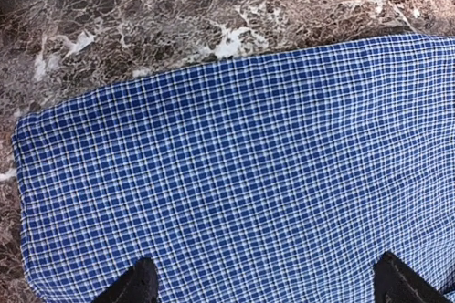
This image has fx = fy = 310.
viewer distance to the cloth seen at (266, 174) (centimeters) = 18
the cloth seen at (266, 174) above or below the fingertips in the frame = above
